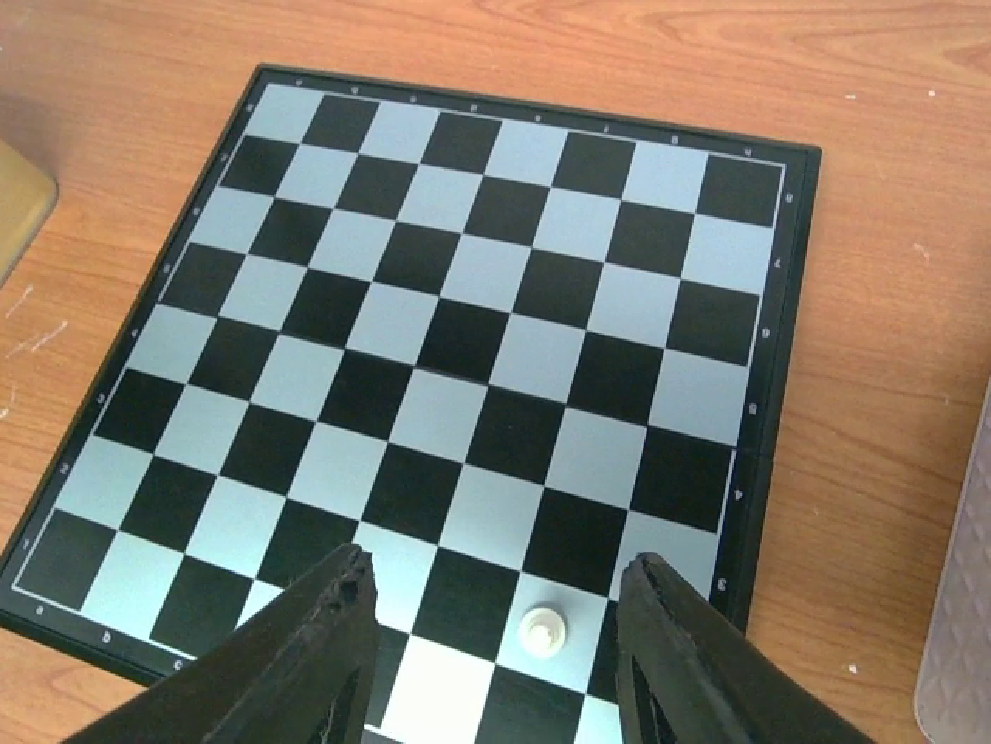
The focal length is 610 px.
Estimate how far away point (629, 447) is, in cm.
22.7
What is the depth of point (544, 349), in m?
0.244
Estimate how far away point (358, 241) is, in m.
0.272
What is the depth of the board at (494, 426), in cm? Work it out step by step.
Physical size ≈ 28.0 cm
Opposite edges: (105, 363), (770, 471)
Size in pixels = √((770 - 105)² + (471 - 363)²) = 674 px
Distance = focal length · physical size / size in pixels = 610 · 28.0 / 674 = 25.3 cm
